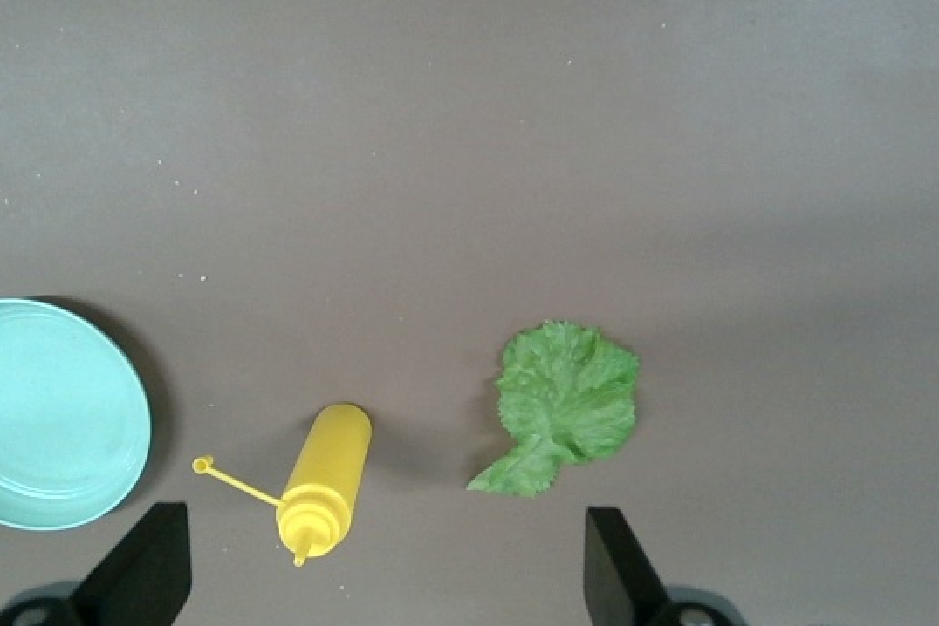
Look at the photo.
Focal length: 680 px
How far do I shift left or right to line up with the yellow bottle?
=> left 0.061 metres
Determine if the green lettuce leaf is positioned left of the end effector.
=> nope
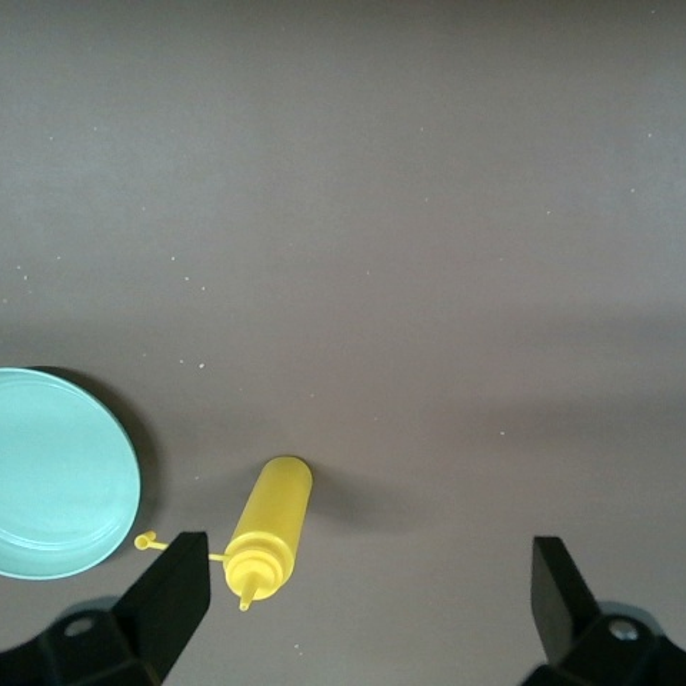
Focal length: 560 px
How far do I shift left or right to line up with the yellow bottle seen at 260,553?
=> left 0.087 metres
